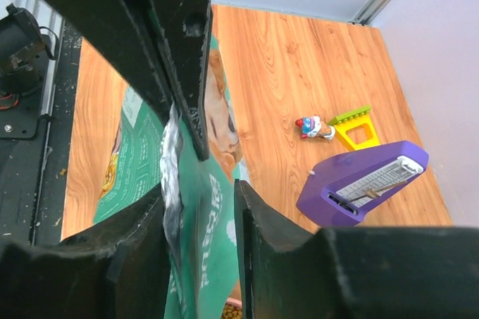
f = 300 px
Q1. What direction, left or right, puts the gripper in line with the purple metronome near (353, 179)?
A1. In this image, the purple metronome near (353, 179) sits on the gripper's right.

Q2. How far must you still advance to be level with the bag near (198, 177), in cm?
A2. The remaining forward travel before the fingers are even with the bag near (198, 177) is 0.6 centimeters.

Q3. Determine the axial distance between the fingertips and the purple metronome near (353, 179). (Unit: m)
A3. The forward offset of the purple metronome near (353, 179) from the gripper's fingertips along the gripper's pointing direction is 0.161 meters.

